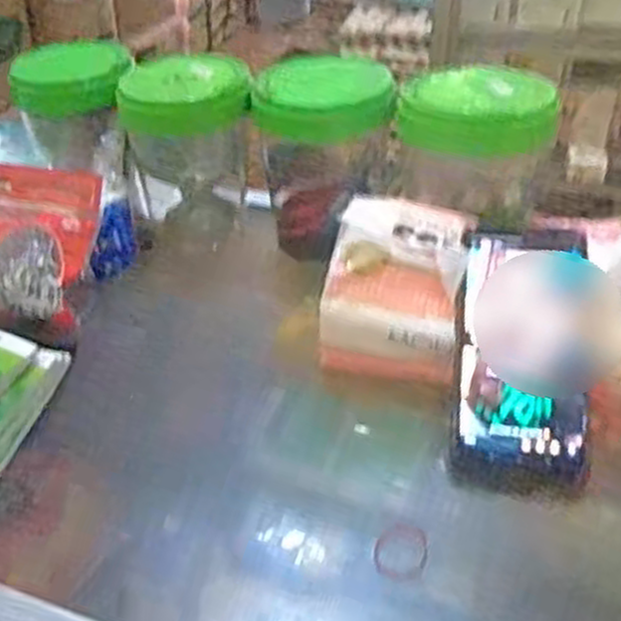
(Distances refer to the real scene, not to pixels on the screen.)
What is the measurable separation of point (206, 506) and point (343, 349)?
0.771 ft

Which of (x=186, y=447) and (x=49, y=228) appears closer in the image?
(x=49, y=228)

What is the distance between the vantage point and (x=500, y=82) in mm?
564

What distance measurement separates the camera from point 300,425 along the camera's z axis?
708 mm

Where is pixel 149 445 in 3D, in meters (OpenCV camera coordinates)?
(-0.142, 0.119, 0.688)

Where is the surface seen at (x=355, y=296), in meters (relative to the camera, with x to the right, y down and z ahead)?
(0.029, -0.009, 0.525)

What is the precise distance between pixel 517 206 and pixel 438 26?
0.73 metres

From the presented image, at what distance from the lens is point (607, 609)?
25.43 inches

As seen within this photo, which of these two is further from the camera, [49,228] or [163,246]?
[163,246]

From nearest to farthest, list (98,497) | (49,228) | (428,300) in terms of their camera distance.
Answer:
1. (428,300)
2. (49,228)
3. (98,497)

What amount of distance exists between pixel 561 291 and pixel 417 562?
11.05 inches

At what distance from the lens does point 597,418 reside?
26.36 inches

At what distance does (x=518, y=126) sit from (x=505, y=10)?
839 millimetres

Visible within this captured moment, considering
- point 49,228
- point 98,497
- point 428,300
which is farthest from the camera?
point 98,497

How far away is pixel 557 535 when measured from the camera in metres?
0.67

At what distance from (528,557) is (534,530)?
0.87 inches

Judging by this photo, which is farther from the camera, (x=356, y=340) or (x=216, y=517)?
(x=216, y=517)

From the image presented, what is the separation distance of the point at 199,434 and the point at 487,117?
1.176 ft

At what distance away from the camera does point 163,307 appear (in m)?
0.71

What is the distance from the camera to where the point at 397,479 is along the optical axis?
2.235ft

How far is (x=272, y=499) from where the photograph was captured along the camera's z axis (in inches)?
26.87

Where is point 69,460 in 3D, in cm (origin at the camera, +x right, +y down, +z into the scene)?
(-20.9, 13.0, 66.7)

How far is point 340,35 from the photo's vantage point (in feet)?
7.70
